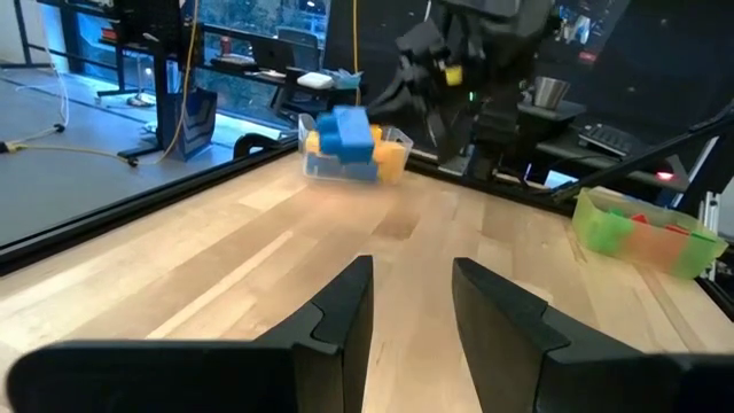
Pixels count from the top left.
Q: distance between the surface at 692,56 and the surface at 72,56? 5.296 m.
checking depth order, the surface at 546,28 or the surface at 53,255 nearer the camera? The surface at 53,255.
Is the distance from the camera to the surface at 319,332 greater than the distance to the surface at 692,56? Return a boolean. False
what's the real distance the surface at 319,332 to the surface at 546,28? 0.447 m.
